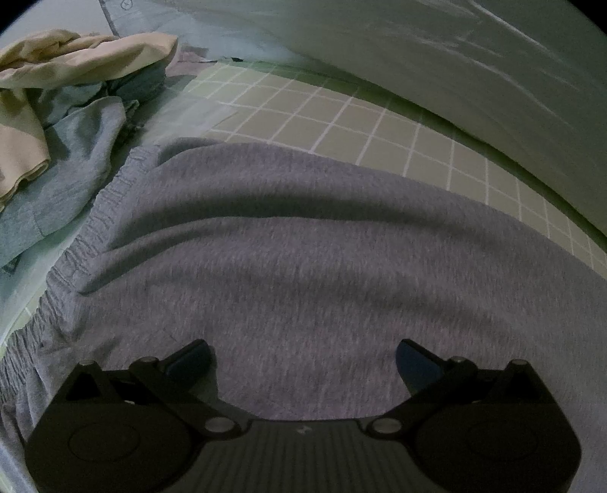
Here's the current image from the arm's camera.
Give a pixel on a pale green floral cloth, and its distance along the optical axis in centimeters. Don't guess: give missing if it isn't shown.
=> missing
